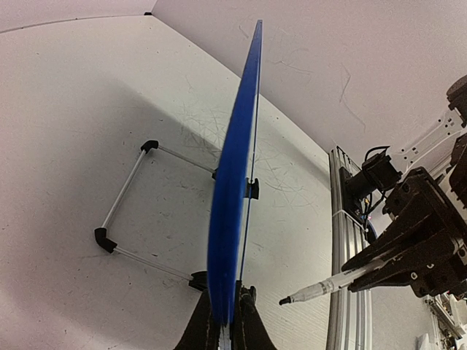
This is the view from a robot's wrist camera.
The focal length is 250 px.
is the marker on the gripper's right side
yes

How much more must the gripper move forward for its fingers to be level with the marker? Don't use digits.
three centimetres

